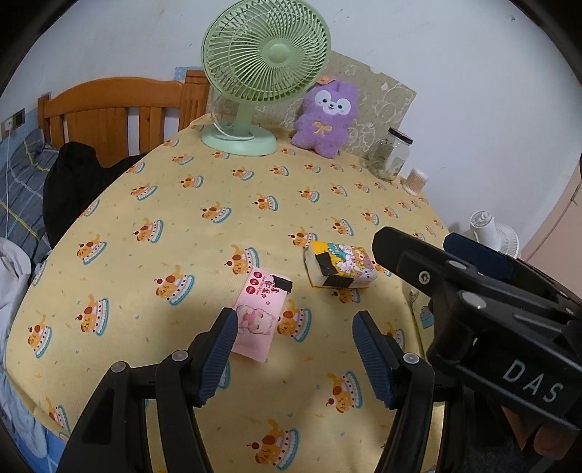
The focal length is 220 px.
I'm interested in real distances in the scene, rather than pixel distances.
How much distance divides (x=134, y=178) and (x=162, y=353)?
10.55 inches

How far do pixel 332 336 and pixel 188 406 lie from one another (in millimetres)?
170

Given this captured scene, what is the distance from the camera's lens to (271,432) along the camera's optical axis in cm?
12.8

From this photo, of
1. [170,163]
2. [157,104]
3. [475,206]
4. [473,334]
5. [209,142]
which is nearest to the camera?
[473,334]

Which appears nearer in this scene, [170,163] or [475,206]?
[170,163]

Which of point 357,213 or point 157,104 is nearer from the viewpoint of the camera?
point 357,213

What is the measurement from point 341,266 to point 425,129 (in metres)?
0.61

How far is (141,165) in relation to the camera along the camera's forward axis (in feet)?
0.95

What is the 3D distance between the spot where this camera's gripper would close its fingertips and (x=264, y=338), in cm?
5.9

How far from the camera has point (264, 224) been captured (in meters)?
0.28

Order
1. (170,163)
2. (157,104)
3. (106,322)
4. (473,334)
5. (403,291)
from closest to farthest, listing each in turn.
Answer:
(473,334), (106,322), (403,291), (170,163), (157,104)

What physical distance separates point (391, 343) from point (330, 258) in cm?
15.9

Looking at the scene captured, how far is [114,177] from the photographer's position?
551mm

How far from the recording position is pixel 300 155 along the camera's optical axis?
0.48 metres

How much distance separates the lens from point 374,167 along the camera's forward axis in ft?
1.78

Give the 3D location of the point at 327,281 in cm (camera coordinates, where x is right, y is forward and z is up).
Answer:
(3.5, 23.1, -2.8)

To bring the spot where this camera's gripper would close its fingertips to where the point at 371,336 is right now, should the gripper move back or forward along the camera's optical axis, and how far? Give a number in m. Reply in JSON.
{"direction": "back", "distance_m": 0.040}

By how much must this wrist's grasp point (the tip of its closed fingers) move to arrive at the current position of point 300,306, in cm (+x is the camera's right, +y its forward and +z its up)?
(0.7, 8.5, -1.6)

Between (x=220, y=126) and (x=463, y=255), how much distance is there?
482 mm

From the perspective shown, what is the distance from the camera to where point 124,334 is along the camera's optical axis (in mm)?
138

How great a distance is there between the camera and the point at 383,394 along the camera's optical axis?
0.07m

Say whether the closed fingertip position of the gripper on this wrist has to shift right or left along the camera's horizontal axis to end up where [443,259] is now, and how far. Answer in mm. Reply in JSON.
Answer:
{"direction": "right", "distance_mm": 57}

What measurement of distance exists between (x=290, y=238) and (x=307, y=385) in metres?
0.17

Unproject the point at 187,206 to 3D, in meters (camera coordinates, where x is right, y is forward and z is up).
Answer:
(-0.135, 0.260, 0.061)

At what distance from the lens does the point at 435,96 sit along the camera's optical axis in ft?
1.44

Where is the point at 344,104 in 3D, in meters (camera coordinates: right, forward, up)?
(0.125, 0.449, 0.366)

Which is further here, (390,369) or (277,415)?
(277,415)
